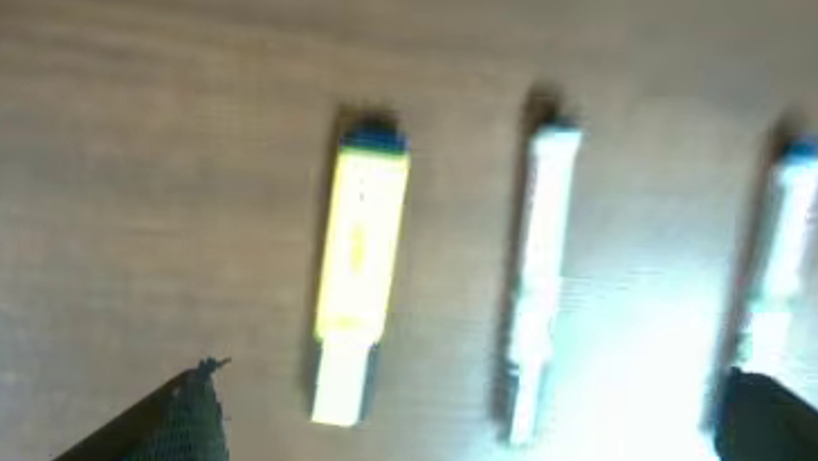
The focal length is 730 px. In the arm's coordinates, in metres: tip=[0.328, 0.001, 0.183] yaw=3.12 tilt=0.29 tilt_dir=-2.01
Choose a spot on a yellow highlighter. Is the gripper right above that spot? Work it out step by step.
Yellow highlighter: at (371, 172)
Spot straight below the gripper: (418, 150)
Offset right in the image ≈ -0.018 m
Offset up in the image ≈ -0.005 m
Image right, in the arm's axes = (cos(yaw), sin(yaw)) = (cos(3.12), sin(3.12)) = (-1.000, 0.022)
Image up, in the arm's axes = (-sin(yaw), cos(yaw)) = (-0.022, -1.000)
Move = offset right · image right + offset up · image up = -0.018 · (-1.000, 0.022) + (-0.005) · (-0.022, -1.000) = (0.018, 0.005) m
Target = tip + move = (0.328, 0.001) + (0.018, 0.005) = (0.346, 0.006) m
Length of the move = √(0.018² + 0.005²) = 0.019 m
Lined up (within 0.02 m)? 0.019 < 0.02, so yes
